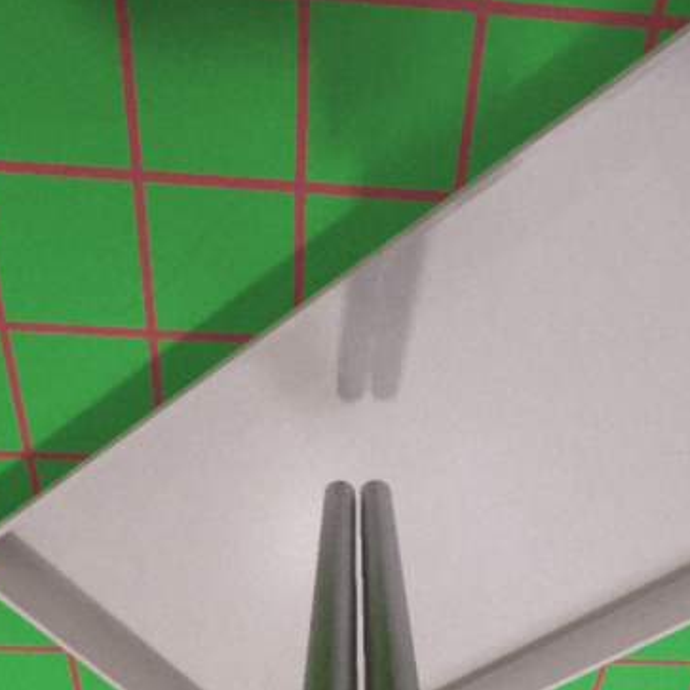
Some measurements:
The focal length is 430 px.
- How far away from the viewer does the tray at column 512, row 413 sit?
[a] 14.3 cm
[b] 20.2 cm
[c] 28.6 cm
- [a] 14.3 cm
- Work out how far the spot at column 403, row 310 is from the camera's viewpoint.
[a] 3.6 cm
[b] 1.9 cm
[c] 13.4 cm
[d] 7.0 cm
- [c] 13.4 cm
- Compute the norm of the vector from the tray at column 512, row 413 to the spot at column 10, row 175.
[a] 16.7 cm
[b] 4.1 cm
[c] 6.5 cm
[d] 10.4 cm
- [a] 16.7 cm
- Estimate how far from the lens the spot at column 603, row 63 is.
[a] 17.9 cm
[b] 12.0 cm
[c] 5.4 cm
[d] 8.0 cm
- [b] 12.0 cm
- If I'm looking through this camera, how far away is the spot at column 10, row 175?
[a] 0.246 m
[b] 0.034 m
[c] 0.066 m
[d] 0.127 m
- [d] 0.127 m
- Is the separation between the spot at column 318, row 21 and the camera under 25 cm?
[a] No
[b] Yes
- [b] Yes
